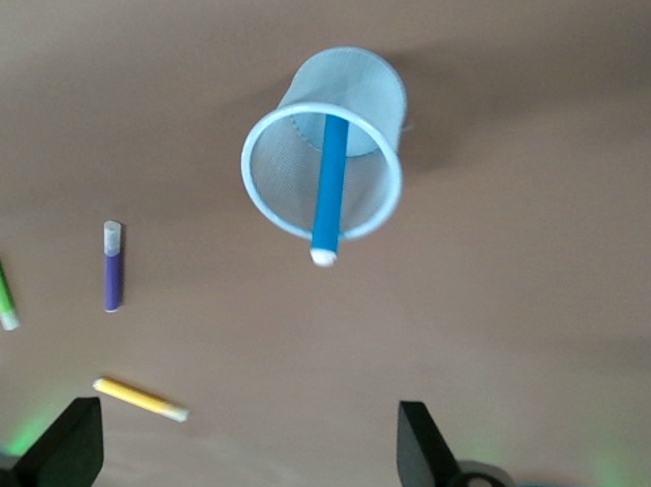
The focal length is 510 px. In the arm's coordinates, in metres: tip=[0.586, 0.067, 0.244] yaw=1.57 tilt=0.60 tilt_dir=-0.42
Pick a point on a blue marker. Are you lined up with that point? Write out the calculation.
Blue marker: at (111, 228)
Where the gripper would land if lowered vertically: (351, 140)
Offset right in the picture ≈ -0.232 m
Offset up in the picture ≈ -0.155 m
Picture right, in the arm's axes = (cos(yaw), sin(yaw)) = (cos(1.57), sin(1.57)) = (0.001, 1.000)
Picture up, in the arm's axes = (-sin(yaw), cos(yaw)) = (-1.000, 0.001)
Move = offset right · picture right + offset up · picture up = -0.232 · (0.001, 1.000) + (-0.155) · (-1.000, 0.001) = (0.155, -0.232) m
Goal = tip + move = (0.586, 0.067) + (0.155, -0.232) = (0.741, -0.165) m
Length of the move = √(0.155² + (-0.232)²) = 0.279 m
Lined up (within 0.02 m)? 0.279 ≥ 0.02, so no
